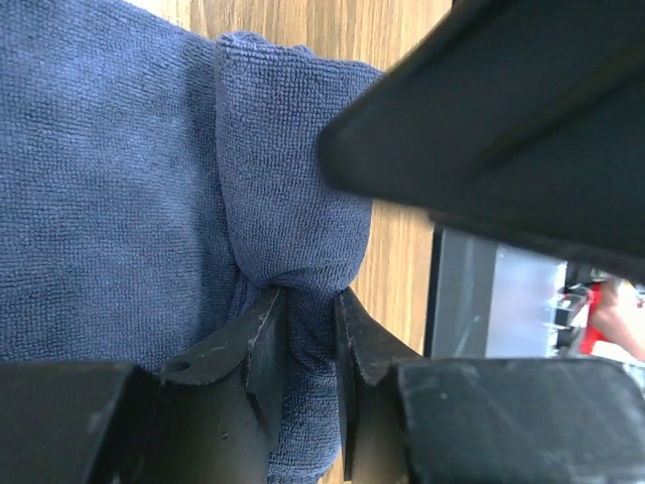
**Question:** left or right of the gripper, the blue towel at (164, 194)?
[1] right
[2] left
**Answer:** 2

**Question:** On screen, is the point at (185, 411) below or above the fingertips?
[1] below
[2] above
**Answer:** 1

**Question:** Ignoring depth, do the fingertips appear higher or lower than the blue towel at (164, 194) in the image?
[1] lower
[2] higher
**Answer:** 1

